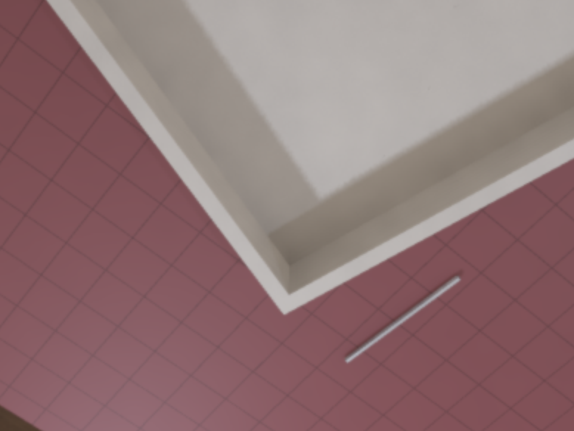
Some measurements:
**How far is the spot at [115, 331] from me, looking through this camera? Tell me briefly.**
40.7 cm, roughly.

**How far does the spot at [8, 415] lie from the point of view of this shot? Tell me briefly.**
Approximately 157.5 cm.

**So how far away from us is the spot at [557, 414] in this picture? Tell me briefly.**
I'd say 42.5 cm.

